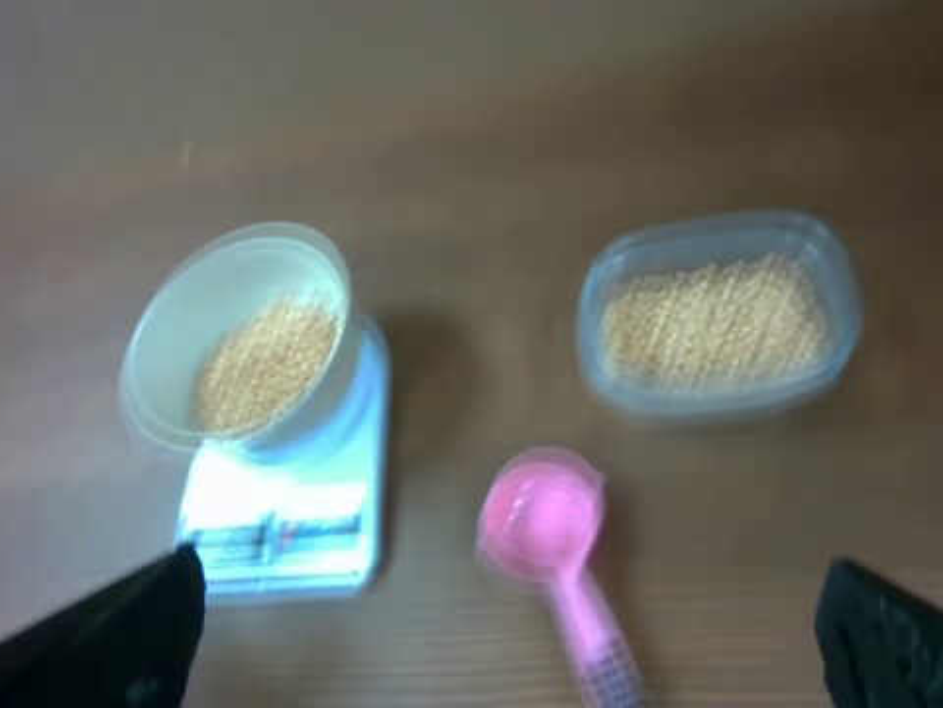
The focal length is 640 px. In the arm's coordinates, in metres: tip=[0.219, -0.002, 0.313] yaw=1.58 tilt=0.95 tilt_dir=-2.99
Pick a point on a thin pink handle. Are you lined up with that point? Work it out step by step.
Thin pink handle: at (594, 642)
Going straight down, the gripper lands at: (620, 675)
Offset right in the picture ≈ -0.013 m
Offset up in the picture ≈ 0.017 m
Picture right, in the arm's axes = (cos(yaw), sin(yaw)) = (cos(1.58), sin(1.58)) = (-0.009, 1.000)
Picture up, in the arm's axes = (-sin(yaw), cos(yaw)) = (-1.000, -0.009)
Move = offset right × picture right + offset up × picture up = -0.013 × (-0.009, 1.000) + 0.017 × (-1.000, -0.009) = (-0.017, -0.013) m
New position = tip + move = (0.219, -0.002) + (-0.017, -0.013) = (0.202, -0.015) m
Distance to move = √((-0.017)² + (-0.013)²) = 0.021 m
Lined up (within 0.02 m)? 0.021 ≥ 0.02, so no
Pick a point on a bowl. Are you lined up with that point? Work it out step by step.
Bowl: at (721, 238)
Going straight down, the gripper lands at: (620, 675)
Offset right in the picture ≈ 0.089 m
Offset up in the picture ≈ 0.256 m
Picture right, in the arm's axes = (cos(yaw), sin(yaw)) = (cos(1.58), sin(1.58)) = (-0.009, 1.000)
Picture up, in the arm's axes = (-sin(yaw), cos(yaw)) = (-1.000, -0.009)
Move = offset right × picture right + offset up × picture up = 0.089 × (-0.009, 1.000) + 0.256 × (-1.000, -0.009) = (-0.257, 0.087) m
New position = tip + move = (0.219, -0.002) + (-0.257, 0.087) = (-0.038, 0.085) m
Distance to move = √((-0.257)² + 0.087²) = 0.271 m
Lined up (within 0.02 m)? 0.271 ≥ 0.02, so no
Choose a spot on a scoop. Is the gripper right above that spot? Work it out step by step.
Scoop: at (547, 502)
Going straight down, the gripper lands at: (620, 675)
Offset right in the picture ≈ -0.040 m
Offset up in the picture ≈ 0.104 m
Picture right, in the arm's axes = (cos(yaw), sin(yaw)) = (cos(1.58), sin(1.58)) = (-0.009, 1.000)
Picture up, in the arm's axes = (-sin(yaw), cos(yaw)) = (-1.000, -0.009)
Move = offset right × picture right + offset up × picture up = -0.040 × (-0.009, 1.000) + 0.104 × (-1.000, -0.009) = (-0.104, -0.041) m
New position = tip + move = (0.219, -0.002) + (-0.104, -0.041) = (0.115, -0.043) m
Distance to move = √((-0.104)² + (-0.041)²) = 0.112 m
Lined up (within 0.02 m)? 0.112 ≥ 0.02, so no
